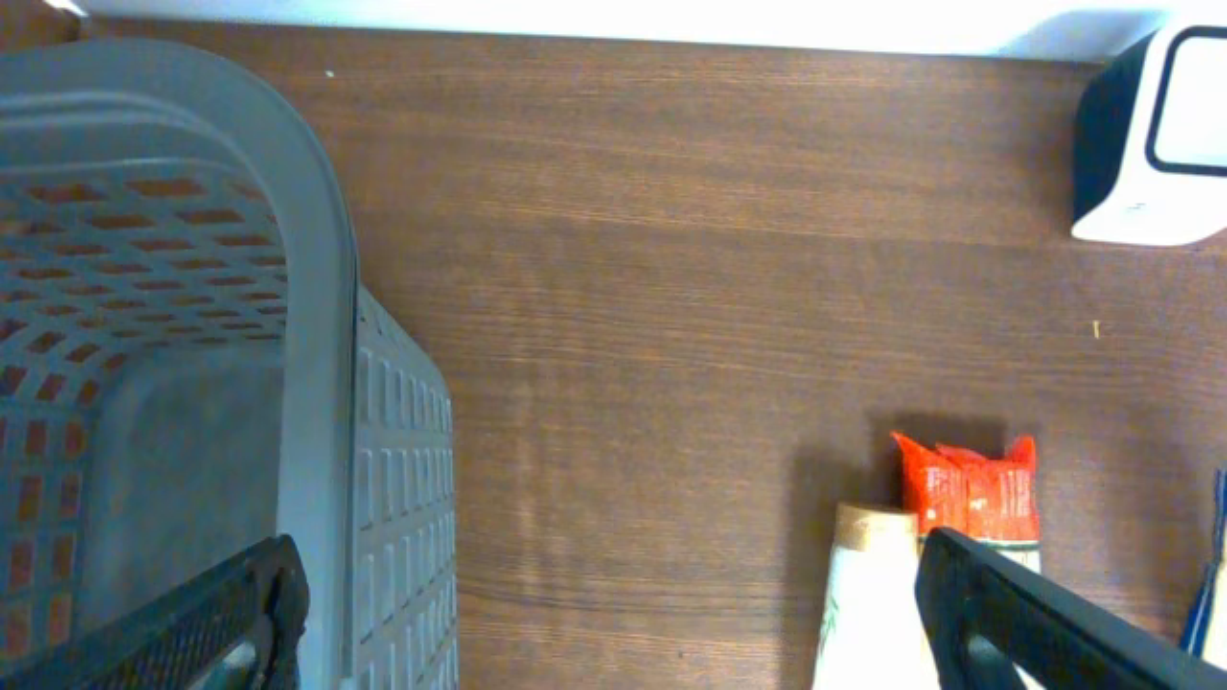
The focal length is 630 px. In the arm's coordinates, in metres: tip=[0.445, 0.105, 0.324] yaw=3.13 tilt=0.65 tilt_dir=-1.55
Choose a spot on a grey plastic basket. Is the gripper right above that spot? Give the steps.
Grey plastic basket: at (227, 405)
Spot straight below the gripper: (625, 491)
Gap right in the image ≈ -0.278 m
Gap up in the image ≈ 0.056 m
Image right, in the arm's axes = (cos(yaw), sin(yaw)) = (cos(3.13), sin(3.13)) = (-1.000, 0.012)
Image up, in the arm's axes = (-sin(yaw), cos(yaw)) = (-0.012, -1.000)
Move = gap right * image right + gap up * image up = -0.278 * (-1.000, 0.012) + 0.056 * (-0.012, -1.000) = (0.277, -0.059) m
Goal = tip + move = (0.445, 0.105) + (0.277, -0.059) = (0.722, 0.046) m
Distance to move = sqrt(0.277^2 + (-0.059)^2) = 0.283 m
Lined up (within 0.02 m)? 0.283 >= 0.02, so no
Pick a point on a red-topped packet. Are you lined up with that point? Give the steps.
Red-topped packet: at (969, 491)
Spot straight below the gripper: (625, 491)
Gap right in the image ≈ 0.211 m
Gap up in the image ≈ 0.001 m
Image right, in the arm's axes = (cos(yaw), sin(yaw)) = (cos(3.13), sin(3.13)) = (-1.000, 0.012)
Image up, in the arm's axes = (-sin(yaw), cos(yaw)) = (-0.012, -1.000)
Move = gap right * image right + gap up * image up = 0.211 * (-1.000, 0.012) + 0.001 * (-0.012, -1.000) = (-0.211, 0.002) m
Goal = tip + move = (0.445, 0.105) + (-0.211, 0.002) = (0.234, 0.107) m
Distance to move = sqrt((-0.211)^2 + 0.002^2) = 0.211 m
Lined up (within 0.02 m)? 0.211 >= 0.02, so no
